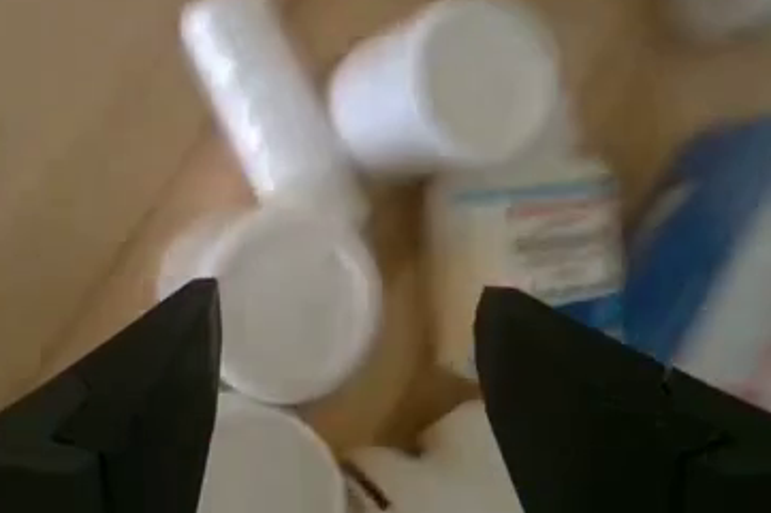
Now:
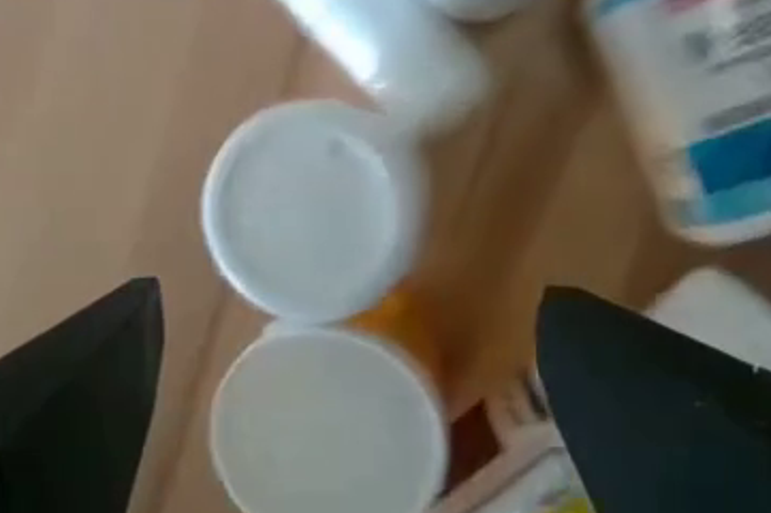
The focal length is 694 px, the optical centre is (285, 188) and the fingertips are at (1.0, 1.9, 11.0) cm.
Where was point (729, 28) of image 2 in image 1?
[536, 239]
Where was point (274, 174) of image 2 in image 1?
[279, 267]
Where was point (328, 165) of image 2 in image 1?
[322, 270]
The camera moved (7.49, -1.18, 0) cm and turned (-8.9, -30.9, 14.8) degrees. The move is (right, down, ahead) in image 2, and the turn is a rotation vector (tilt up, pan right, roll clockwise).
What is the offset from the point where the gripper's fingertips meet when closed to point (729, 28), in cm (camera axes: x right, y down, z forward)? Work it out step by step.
Match in image 1: (536, 239)
Lens distortion: small
With the camera's turn undone = (536, 239) rotated by (8.9, 30.9, -14.8) degrees = (1128, -38)
Shift in x = 1128 − 729 = 399 px
Pixels from centre = 1128 − 285 = 843 px
Depth = (focal length × move right − pixels from centre × move ahead) ÷ shift = (694 × 7.49 − 843 × 0) ÷ 399 = (5198.06 − 0) ÷ 399 = 5198.06 ÷ 399 = 13.0 cm
Right of the camera = (x − centre x) × depth ÷ focal length = (729 − 285) × 13.0 ÷ 694 = 8.3 cm
Down from the camera = (y − centre y) × depth ÷ focal length = (28 − 188) × 13.0 ÷ 694 = -3.0 cm
Offset = (right, down, depth) − fingertips = (8.3, -3.0, 13.0) − (1.0, 1.9, 11.0) = (7.3, -4.9, 2.0) cm
Between the fingers? no
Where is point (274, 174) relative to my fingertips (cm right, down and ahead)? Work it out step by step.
Match in image 1: (279, 267)
Lens distortion: small
With the camera's turn undone = (279, 267) rotated by (8.9, 30.9, -14.8) degrees = (697, 105)
Shift in x = 697 − 274 = 423 px
Pixels from centre = 697 − 285 = 412 px
Depth = (focal length × move right − pixels from centre × move ahead) ÷ shift = (694 × 7.49 − 412 × 0) ÷ 423 = (5198.06 − 0) ÷ 423 = 5198.06 ÷ 423 = 12.3 cm
Right of the camera = (x − centre x) × depth ÷ focal length = (274 − 285) × 12.3 ÷ 694 = -0.2 cm
Down from the camera = (y − centre y) × depth ÷ focal length = (174 − 188) × 12.3 ÷ 694 = -0.2 cm
Offset = (right, down, depth) − fingertips = (-0.2, -0.2, 12.3) − (1.0, 1.9, 11.0) = (-1.2, -2.1, 1.3) cm
Between the fingers? no
